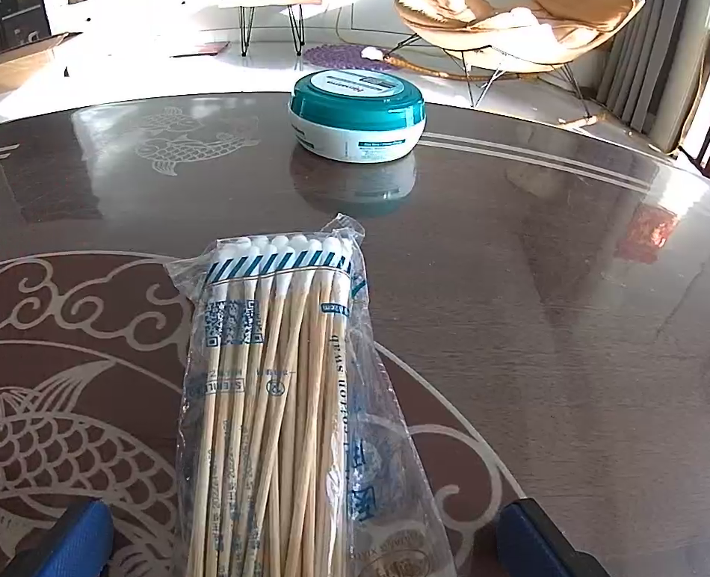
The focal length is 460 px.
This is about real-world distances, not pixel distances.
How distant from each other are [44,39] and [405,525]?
10.082 ft

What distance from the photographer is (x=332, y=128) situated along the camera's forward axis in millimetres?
217

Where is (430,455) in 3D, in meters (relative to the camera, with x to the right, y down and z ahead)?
(0.022, 0.046, 0.122)

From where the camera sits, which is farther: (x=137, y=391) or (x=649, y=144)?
(x=649, y=144)

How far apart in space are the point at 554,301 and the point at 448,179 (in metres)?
0.09

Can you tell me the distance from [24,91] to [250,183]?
9.057 feet

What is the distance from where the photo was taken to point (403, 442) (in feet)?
0.41

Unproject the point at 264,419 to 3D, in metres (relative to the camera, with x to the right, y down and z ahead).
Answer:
(-0.021, 0.030, 0.103)

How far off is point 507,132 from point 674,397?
0.674ft

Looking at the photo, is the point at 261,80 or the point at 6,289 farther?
the point at 261,80

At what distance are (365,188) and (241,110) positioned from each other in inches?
4.79

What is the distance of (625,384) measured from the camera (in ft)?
0.48

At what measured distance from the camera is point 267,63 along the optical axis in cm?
195.0

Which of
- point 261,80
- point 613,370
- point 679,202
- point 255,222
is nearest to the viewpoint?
point 613,370

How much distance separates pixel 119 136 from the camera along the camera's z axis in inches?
10.06

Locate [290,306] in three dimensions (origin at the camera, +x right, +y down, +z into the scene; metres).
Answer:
(-0.017, 0.005, 0.123)

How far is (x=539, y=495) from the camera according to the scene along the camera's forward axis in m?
0.12

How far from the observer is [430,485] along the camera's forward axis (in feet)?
0.38

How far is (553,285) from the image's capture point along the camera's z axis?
18.1cm

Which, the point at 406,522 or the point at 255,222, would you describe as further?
the point at 255,222

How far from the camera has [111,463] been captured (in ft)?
0.36

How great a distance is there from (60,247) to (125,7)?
2.71 metres

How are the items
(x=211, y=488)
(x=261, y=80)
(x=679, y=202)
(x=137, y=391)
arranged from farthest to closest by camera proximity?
(x=261, y=80) → (x=679, y=202) → (x=137, y=391) → (x=211, y=488)
